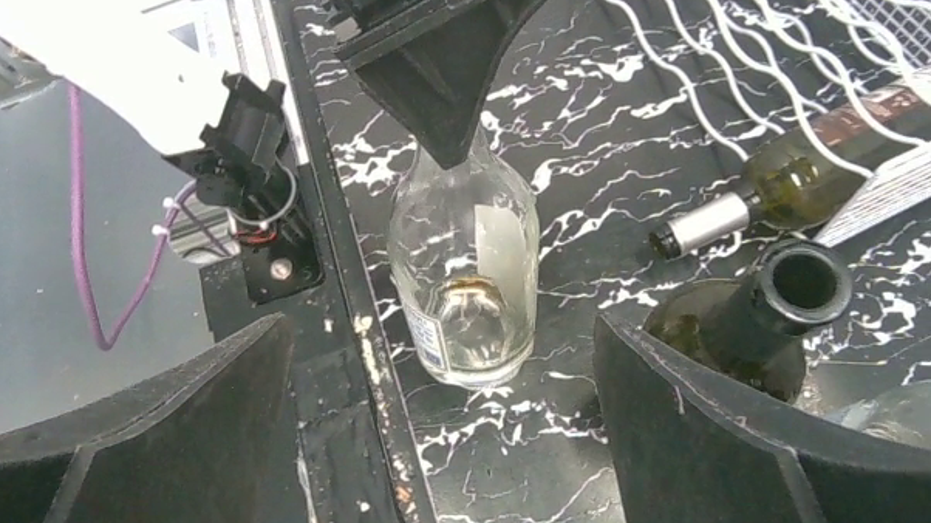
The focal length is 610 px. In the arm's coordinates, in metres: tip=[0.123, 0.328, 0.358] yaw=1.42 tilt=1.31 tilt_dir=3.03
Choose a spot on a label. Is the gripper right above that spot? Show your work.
Label: at (426, 328)
Going straight down, the gripper lands at: (510, 469)
Error right in the picture: about -0.043 m
Error up in the picture: about 0.070 m
Picture right, in the arm's axes = (cos(yaw), sin(yaw)) = (cos(1.42), sin(1.42)) = (0.150, 0.989)
Picture up, in the arm's axes = (-sin(yaw), cos(yaw)) = (-0.989, 0.150)
Move = error right * picture right + error up * picture up = -0.043 * (0.150, 0.989) + 0.070 * (-0.989, 0.150) = (-0.076, -0.032) m
Goal = tip + move = (0.123, 0.328) + (-0.076, -0.032) = (0.047, 0.296) m
Distance to move = sqrt((-0.076)^2 + (-0.032)^2) = 0.082 m
Lined up (within 0.02 m)? 0.082 >= 0.02, so no
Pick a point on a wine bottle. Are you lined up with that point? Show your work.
Wine bottle: at (787, 188)
Going straight down, the gripper lands at: (510, 469)
Error right in the picture: about 0.215 m
Error up in the picture: about 0.185 m
Picture right, in the arm's axes = (cos(yaw), sin(yaw)) = (cos(1.42), sin(1.42)) = (0.150, 0.989)
Picture up, in the arm's axes = (-sin(yaw), cos(yaw)) = (-0.989, 0.150)
Move = error right * picture right + error up * picture up = 0.215 * (0.150, 0.989) + 0.185 * (-0.989, 0.150) = (-0.151, 0.240) m
Goal = tip + move = (0.123, 0.328) + (-0.151, 0.240) = (-0.028, 0.568) m
Distance to move = sqrt((-0.151)^2 + 0.240^2) = 0.284 m
Lined up (within 0.02 m)? 0.284 >= 0.02, so no
